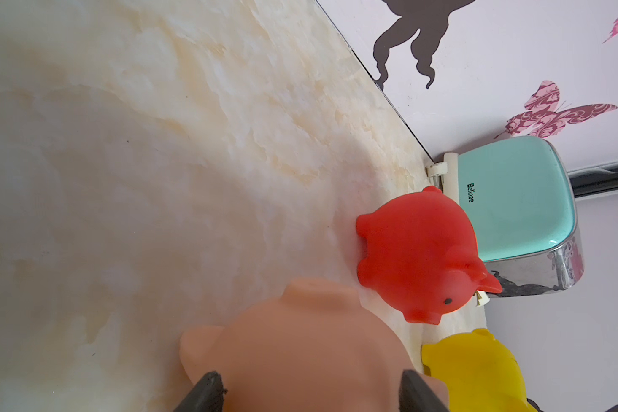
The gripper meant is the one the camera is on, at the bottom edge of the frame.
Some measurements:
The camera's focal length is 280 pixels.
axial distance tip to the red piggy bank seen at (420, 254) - 144 mm
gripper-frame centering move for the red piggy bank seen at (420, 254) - 96 mm right / 39 mm down
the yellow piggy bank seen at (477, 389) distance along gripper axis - 144 mm
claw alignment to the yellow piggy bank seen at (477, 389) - 189 mm right / 204 mm down
